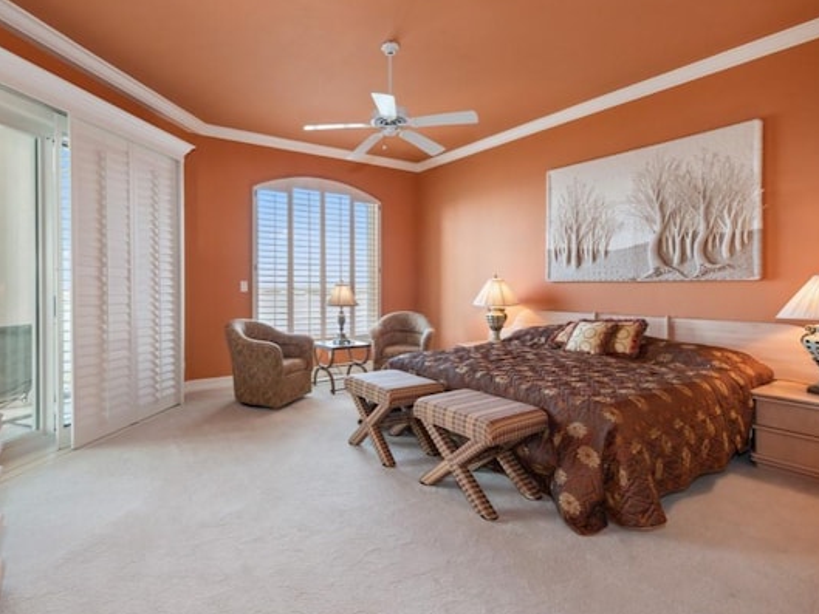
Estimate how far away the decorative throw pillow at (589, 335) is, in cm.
386.2
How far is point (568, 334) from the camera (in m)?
4.236
